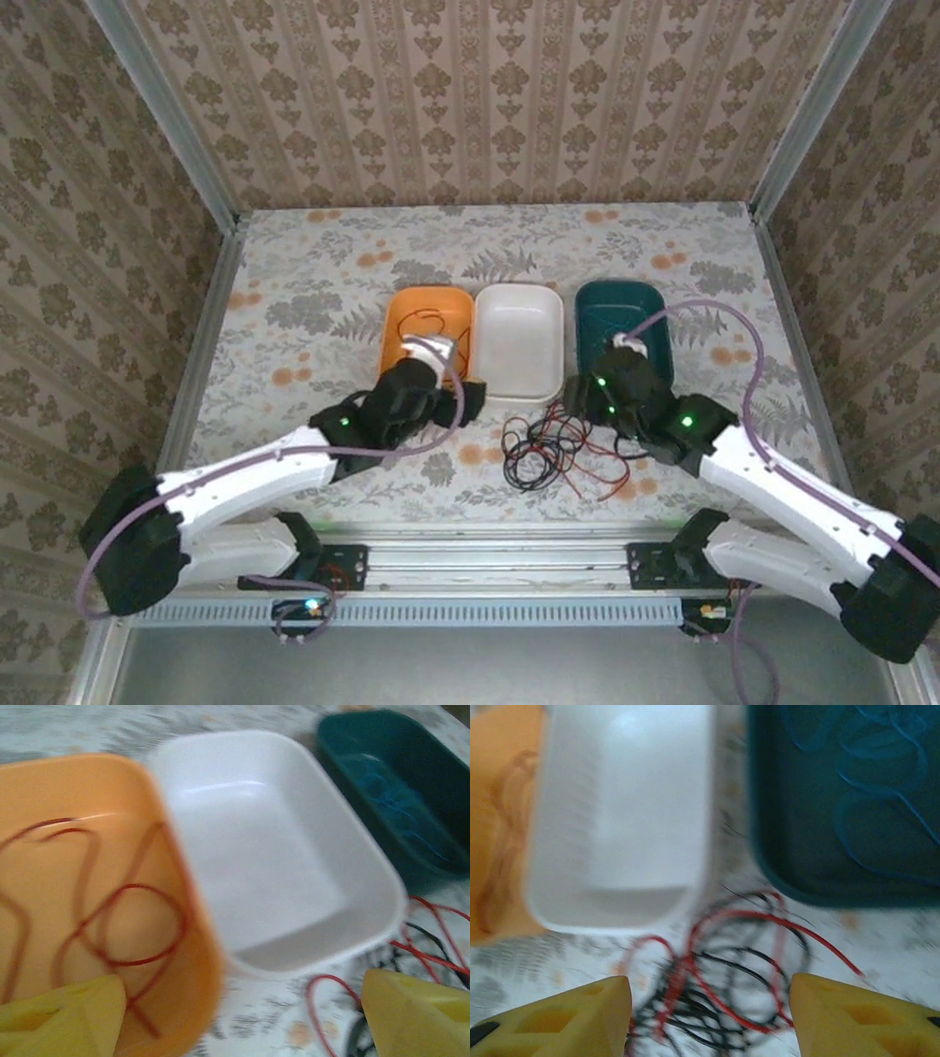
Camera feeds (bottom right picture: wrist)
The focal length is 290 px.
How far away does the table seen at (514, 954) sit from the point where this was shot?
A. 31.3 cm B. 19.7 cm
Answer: A. 31.3 cm
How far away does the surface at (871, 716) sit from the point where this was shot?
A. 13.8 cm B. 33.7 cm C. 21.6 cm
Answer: C. 21.6 cm
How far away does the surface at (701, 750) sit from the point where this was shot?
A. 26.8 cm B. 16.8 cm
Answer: A. 26.8 cm
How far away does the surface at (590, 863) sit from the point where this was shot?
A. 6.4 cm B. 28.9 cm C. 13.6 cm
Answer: B. 28.9 cm
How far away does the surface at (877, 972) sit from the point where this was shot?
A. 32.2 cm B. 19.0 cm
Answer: B. 19.0 cm
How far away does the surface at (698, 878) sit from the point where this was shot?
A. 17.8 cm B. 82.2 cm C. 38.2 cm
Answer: A. 17.8 cm
